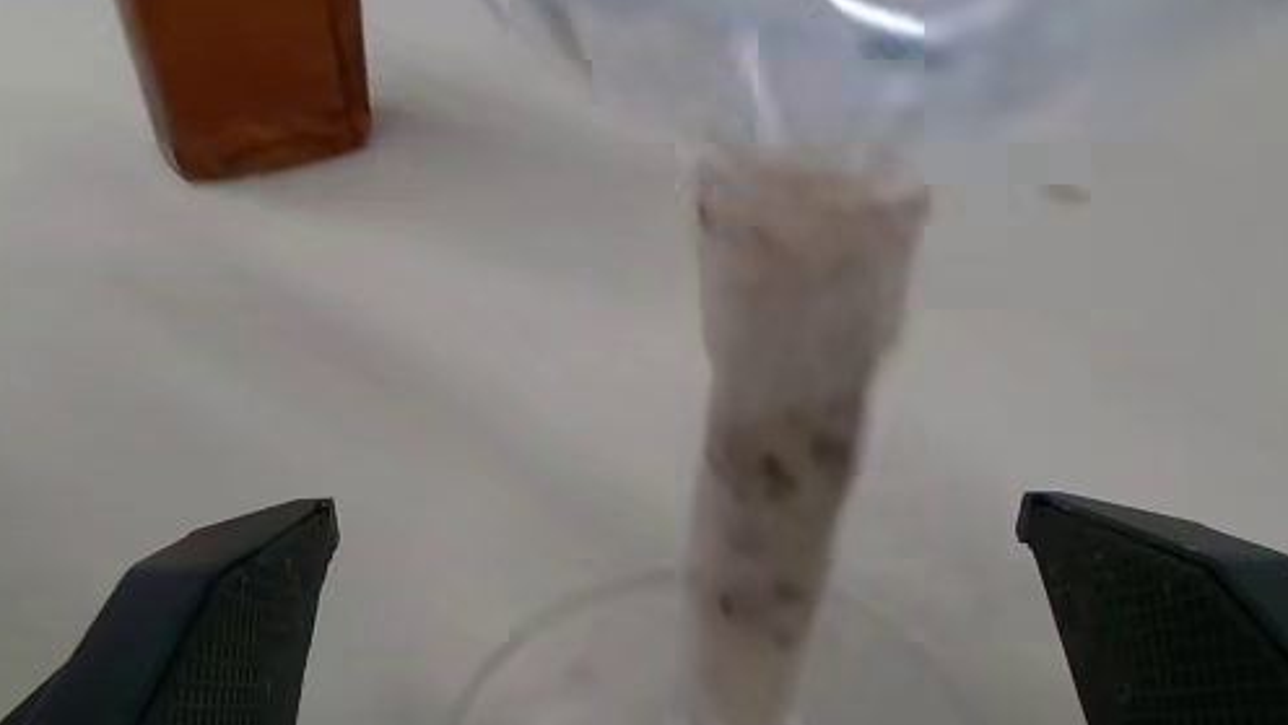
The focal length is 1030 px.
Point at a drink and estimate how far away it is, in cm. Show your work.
Pixel: (242, 6)
Edge pixels: (136, 49), (358, 26)
Span in the image = √((358 - 136)² + (49 - 26)²) = 223 px
True span ≈ 5.5 cm
Depth = focal length × true span / span in the image = 1030 × 5.5 / 223 = 25.4 cm
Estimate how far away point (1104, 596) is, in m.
0.087
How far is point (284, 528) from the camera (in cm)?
8.9
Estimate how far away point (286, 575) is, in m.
0.087
